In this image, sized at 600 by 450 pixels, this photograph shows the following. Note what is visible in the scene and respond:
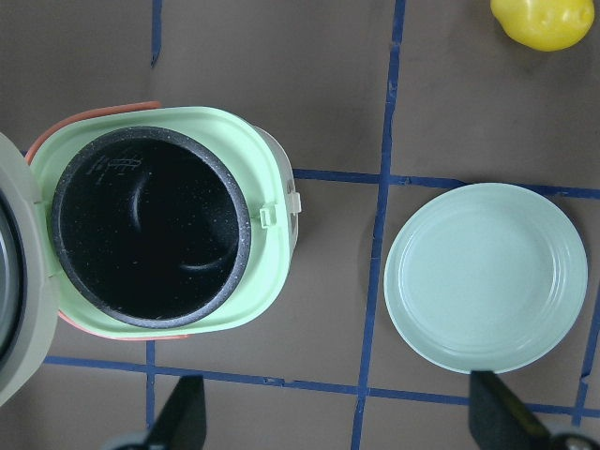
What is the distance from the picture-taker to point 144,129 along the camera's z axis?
27.5cm

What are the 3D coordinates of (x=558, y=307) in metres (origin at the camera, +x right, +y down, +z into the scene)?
(0.260, 0.088, 0.445)

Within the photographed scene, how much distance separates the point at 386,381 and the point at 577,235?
0.820 feet

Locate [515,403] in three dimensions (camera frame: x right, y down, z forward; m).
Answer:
(0.059, 0.052, 0.123)

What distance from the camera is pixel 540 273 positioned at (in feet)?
1.466

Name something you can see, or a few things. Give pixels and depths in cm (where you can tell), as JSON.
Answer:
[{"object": "small latch button", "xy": [292, 202]}, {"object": "cooker", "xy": [160, 231], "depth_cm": 39.7}]

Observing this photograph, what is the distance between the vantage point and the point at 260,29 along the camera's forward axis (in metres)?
0.437

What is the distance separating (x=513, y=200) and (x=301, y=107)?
23.2cm

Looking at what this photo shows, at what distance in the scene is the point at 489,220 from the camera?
0.441 metres

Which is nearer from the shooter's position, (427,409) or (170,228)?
(170,228)

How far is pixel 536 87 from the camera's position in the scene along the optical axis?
42.6 centimetres

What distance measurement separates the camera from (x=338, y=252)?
468 mm

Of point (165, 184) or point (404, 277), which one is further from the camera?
point (404, 277)

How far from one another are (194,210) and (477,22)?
0.328 meters

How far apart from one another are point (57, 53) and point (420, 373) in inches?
20.55

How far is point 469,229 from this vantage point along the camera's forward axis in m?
0.445

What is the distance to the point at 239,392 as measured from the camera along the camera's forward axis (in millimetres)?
503
